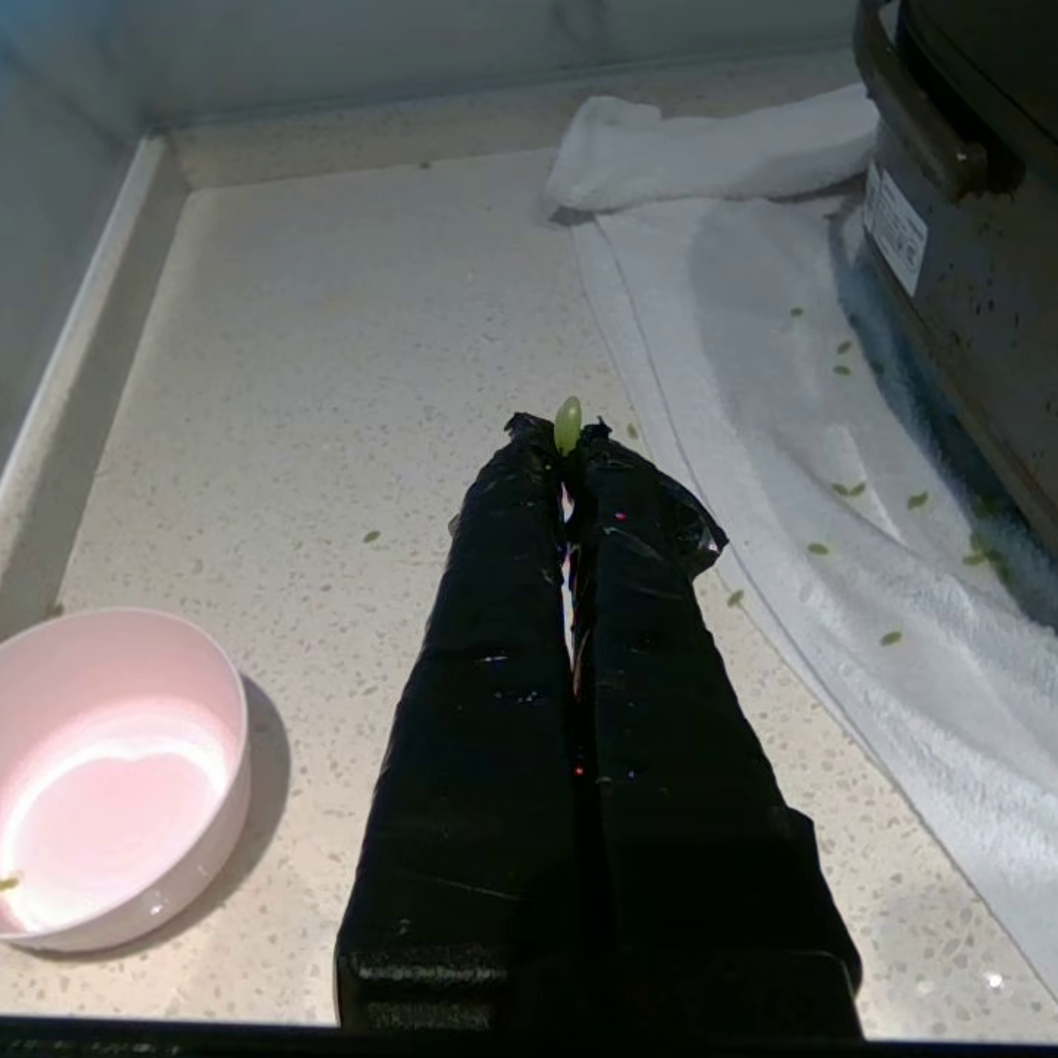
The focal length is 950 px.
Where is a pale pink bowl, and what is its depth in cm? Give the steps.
Pixel: (66, 798)
Edge pixels: (49, 948), (91, 611)
Span in pixels = sqrt((91 - 49)^2 + (948 - 611)^2) = 340 px
Real span: about 11.7 cm
Distance from the camera = focal length * real span / span in pixels = 950 * 11.7 / 340 = 32.7 cm
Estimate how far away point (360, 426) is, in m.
0.459
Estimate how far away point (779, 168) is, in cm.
54.4
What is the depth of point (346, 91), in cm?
60.2
